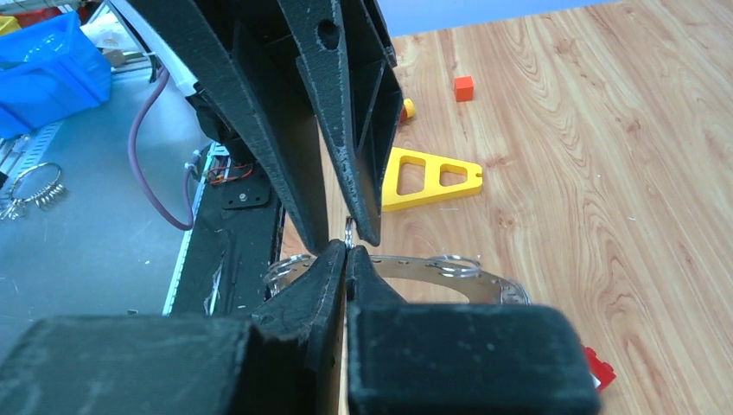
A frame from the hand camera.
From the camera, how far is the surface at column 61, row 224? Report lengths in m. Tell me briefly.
Somewhere near 0.556m.
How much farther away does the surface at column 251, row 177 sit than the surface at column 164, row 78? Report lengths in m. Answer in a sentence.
It's 0.101m deeper.
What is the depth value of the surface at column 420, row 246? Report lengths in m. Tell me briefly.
Maybe 0.436m.
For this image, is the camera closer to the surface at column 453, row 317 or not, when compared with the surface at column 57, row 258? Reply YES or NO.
YES
